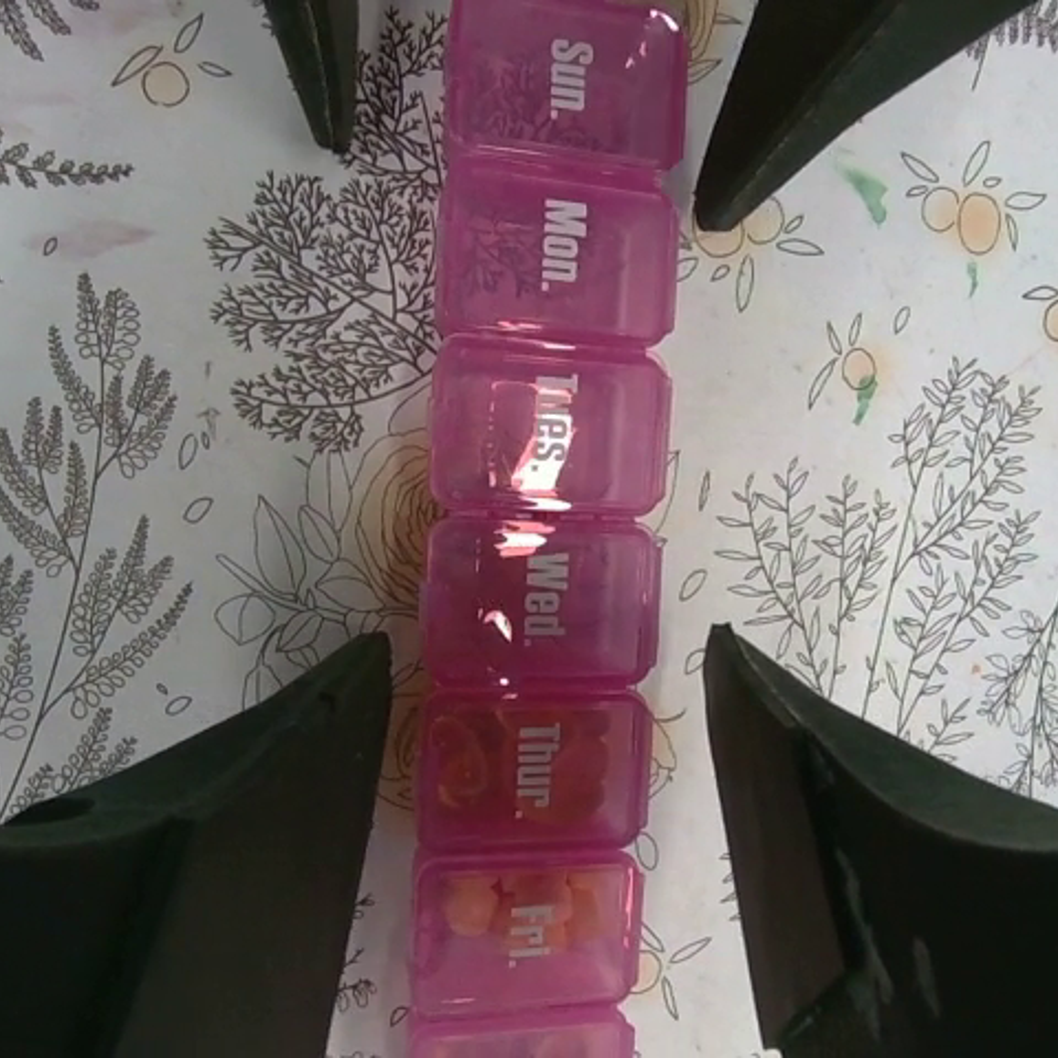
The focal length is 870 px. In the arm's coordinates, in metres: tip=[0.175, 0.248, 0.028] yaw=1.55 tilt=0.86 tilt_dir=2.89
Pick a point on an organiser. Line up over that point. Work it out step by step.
Organiser: pixel (543, 428)
Spot straight below the gripper: (548, 649)
Offset right in the picture ~ -0.003 m
Offset up in the picture ~ 0.038 m
Picture right, in the arm's axes = (cos(yaw), sin(yaw)) = (cos(1.55), sin(1.55)) = (0.021, 1.000)
Picture up, in the arm's axes = (-sin(yaw), cos(yaw)) = (-1.000, 0.021)
Move = offset right * picture right + offset up * picture up = -0.003 * (0.021, 1.000) + 0.038 * (-1.000, 0.021) = (-0.038, -0.002) m
Goal = tip + move = (0.175, 0.248) + (-0.038, -0.002) = (0.137, 0.246) m
Length of the move = sqrt((-0.038)**2 + (-0.002)**2) = 0.038 m
Lined up already (within 0.02 m)? 0.038 >= 0.02, so no
